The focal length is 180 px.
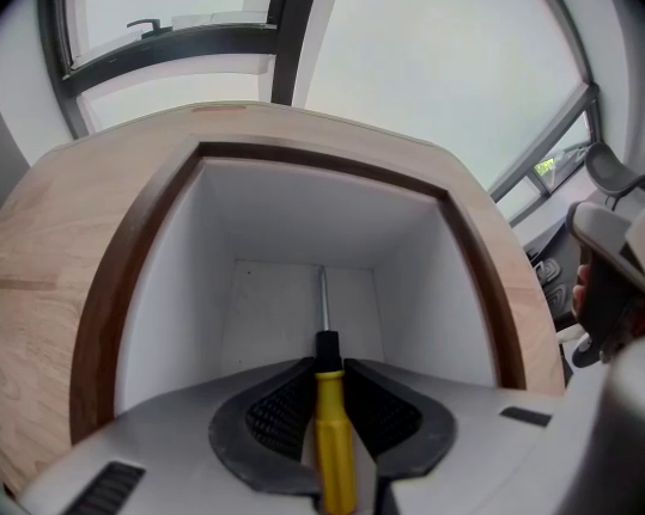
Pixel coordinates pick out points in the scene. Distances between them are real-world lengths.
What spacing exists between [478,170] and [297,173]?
1.537 meters

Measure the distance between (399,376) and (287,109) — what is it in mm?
474

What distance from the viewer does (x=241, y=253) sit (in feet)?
0.393

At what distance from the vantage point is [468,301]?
2.46 inches

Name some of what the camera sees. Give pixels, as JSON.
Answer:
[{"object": "screwdriver", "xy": [334, 443]}]

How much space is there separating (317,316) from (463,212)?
0.345 ft

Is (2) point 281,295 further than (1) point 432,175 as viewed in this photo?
No

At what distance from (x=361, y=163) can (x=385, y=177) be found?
1.2 centimetres

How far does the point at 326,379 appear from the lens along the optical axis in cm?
8.7

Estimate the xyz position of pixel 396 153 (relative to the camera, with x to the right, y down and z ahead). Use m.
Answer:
(0.148, -0.214, 0.327)

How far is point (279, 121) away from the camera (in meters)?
0.290

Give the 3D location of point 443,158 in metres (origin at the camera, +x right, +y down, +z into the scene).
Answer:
(0.329, -0.280, 0.412)

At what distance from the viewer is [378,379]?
0.213 ft

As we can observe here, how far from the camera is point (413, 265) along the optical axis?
0.330 ft

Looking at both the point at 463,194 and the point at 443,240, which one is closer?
the point at 443,240

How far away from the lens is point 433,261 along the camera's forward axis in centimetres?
8.5

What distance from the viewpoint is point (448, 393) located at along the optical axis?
4.6 cm

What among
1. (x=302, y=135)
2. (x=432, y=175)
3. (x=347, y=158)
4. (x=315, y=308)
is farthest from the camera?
(x=432, y=175)
